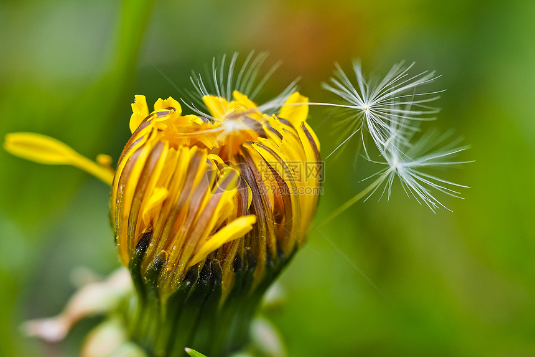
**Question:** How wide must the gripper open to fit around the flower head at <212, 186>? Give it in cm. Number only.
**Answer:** 1.2

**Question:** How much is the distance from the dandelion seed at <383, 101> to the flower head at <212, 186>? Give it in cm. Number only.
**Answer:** 1.4

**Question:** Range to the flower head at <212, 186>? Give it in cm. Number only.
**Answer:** 4.3

